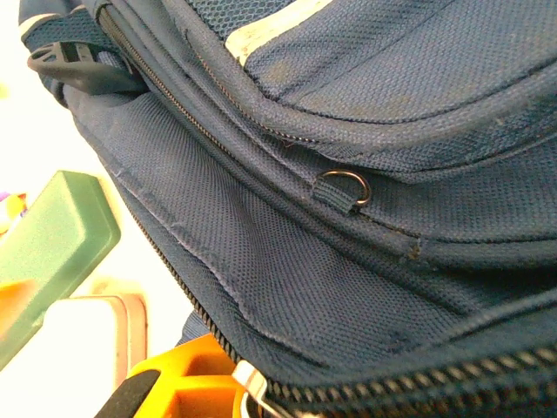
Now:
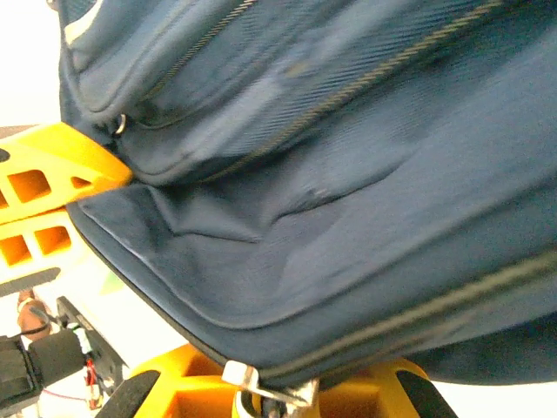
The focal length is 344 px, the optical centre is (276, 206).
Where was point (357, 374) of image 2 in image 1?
on the gripper
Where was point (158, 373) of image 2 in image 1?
on the gripper
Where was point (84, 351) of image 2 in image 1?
out of view
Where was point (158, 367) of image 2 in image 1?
on the gripper
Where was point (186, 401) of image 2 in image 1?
on the gripper
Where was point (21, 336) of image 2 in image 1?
out of view
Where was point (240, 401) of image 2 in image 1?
on the gripper
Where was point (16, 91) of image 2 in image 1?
out of view
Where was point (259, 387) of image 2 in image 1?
on the gripper
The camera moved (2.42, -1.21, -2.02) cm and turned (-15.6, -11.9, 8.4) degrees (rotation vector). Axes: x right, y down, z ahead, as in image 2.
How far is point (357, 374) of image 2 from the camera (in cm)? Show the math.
In image 1: it moves with the camera, so can't triangulate
Depth: about 6.3 cm
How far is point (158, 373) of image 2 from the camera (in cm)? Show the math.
In image 1: it moves with the camera, so can't triangulate
Depth: about 6.3 cm
